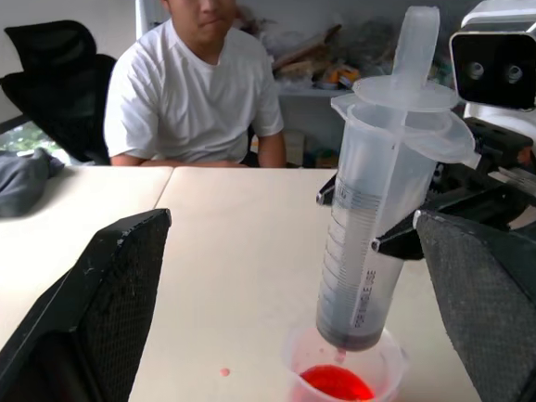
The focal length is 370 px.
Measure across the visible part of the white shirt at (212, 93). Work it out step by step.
Real span ≈ 48.9 cm
Endpoints: (110, 86), (277, 99)
Apparent span = √((277 − 110)² + (99 − 86)²) = 168 px
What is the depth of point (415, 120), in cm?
13.6
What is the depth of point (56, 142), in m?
1.05
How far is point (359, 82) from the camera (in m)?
0.15
